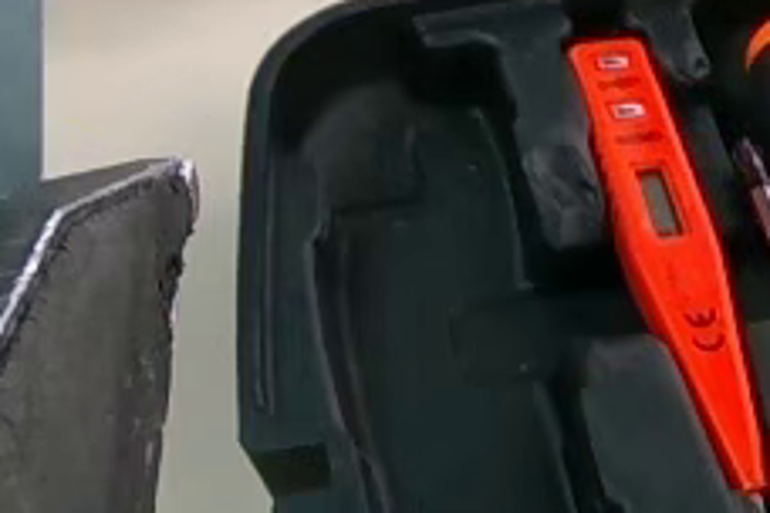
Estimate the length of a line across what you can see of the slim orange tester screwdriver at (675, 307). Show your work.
True span ≈ 1.6 cm
Opposite edges: (645, 317), (729, 291)
Span in the image = √((729 − 645)² + (317 − 291)²) = 88 px
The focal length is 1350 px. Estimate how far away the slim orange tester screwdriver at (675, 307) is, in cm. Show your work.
Distance from the camera = focal length × true span / span in the image = 1350 × 1.6 / 88 = 24.5 cm
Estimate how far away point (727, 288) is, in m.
0.237
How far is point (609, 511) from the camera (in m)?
0.207
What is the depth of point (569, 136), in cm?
25.8
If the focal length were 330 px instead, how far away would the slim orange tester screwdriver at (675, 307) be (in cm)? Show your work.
Distance from the camera = focal length × true span / span in the image = 330 × 1.6 / 88 = 6.0 cm
